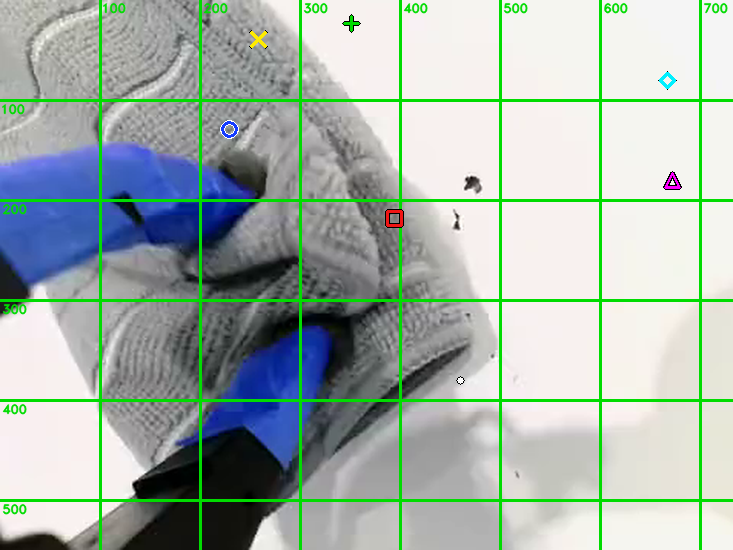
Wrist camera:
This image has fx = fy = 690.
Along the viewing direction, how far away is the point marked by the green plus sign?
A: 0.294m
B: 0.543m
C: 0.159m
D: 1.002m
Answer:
C: 0.159m
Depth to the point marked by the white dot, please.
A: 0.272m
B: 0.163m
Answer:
B: 0.163m
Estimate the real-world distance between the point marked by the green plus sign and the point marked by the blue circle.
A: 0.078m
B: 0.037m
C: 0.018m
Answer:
B: 0.037m
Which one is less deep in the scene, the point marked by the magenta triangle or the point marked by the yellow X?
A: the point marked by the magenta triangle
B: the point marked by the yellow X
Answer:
A: the point marked by the magenta triangle
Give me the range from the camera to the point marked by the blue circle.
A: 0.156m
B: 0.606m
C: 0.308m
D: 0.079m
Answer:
A: 0.156m
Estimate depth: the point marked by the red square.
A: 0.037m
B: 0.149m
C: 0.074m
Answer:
B: 0.149m
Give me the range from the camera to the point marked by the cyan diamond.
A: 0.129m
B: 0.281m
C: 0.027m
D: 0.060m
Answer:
A: 0.129m
